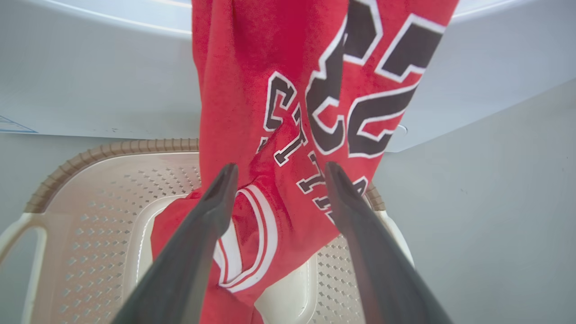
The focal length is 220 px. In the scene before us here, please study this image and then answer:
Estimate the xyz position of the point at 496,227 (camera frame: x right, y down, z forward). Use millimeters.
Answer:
(405, 136, 413)

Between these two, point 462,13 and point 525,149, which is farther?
point 525,149

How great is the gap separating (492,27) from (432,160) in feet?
1.17

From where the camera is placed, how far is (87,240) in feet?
0.67

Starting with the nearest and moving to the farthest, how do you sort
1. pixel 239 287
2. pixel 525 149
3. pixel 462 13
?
pixel 462 13 → pixel 239 287 → pixel 525 149

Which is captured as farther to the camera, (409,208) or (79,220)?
(409,208)

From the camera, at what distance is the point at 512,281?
1.262 feet

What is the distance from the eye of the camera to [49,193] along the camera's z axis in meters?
0.17

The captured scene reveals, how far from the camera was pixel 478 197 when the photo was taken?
425mm

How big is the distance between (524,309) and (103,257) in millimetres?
665

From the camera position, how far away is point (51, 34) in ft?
0.44

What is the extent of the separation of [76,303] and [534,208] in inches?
29.94

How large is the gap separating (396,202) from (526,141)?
0.41 m

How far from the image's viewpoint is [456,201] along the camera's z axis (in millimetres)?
414

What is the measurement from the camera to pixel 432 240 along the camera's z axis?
0.38 metres

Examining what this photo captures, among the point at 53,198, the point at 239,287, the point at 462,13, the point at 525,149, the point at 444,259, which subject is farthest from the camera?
the point at 525,149

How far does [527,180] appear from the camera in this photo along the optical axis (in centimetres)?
46.3

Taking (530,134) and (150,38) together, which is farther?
(530,134)

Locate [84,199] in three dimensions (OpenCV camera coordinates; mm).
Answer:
(-179, 38, 192)

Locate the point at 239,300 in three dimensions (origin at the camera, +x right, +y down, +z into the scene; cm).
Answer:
(-5.0, 15.4, 23.6)

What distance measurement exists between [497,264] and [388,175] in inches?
10.34

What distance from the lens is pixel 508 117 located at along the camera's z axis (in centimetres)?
50.6

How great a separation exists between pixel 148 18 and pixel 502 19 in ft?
0.68
